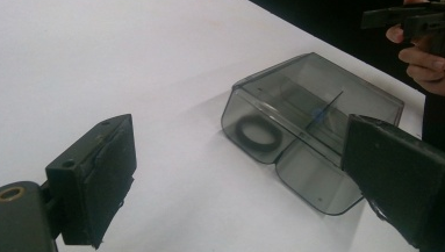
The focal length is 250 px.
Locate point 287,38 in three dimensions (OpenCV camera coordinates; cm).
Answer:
(13.5, -18.4, 52.6)

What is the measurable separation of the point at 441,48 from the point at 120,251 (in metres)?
0.461

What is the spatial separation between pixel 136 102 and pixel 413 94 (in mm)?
522

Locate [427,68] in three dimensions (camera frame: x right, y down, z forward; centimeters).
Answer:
(30.4, -8.7, 38.4)

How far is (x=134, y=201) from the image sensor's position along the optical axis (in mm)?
156

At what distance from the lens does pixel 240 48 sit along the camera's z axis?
40.2 cm

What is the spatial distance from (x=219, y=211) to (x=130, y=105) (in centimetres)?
12.0

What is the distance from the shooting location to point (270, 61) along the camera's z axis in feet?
1.309

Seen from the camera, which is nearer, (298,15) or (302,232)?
(302,232)

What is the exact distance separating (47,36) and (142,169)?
195 mm

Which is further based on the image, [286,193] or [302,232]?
[286,193]

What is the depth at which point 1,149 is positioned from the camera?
150 millimetres

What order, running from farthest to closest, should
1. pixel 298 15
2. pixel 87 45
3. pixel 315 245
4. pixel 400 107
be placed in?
pixel 298 15, pixel 400 107, pixel 87 45, pixel 315 245

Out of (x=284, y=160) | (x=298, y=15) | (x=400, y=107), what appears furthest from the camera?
(x=298, y=15)

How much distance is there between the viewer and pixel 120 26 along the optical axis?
0.323 metres

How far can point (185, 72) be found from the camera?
0.290 meters

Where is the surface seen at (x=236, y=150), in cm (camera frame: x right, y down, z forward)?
(1.2, 2.1, 22.2)

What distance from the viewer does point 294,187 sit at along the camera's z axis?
20.9 centimetres

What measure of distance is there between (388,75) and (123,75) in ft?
1.756

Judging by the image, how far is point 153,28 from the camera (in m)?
0.350

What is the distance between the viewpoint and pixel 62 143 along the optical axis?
0.551 feet

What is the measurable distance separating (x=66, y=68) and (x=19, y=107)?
6.4cm

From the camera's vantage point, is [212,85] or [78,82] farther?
[212,85]
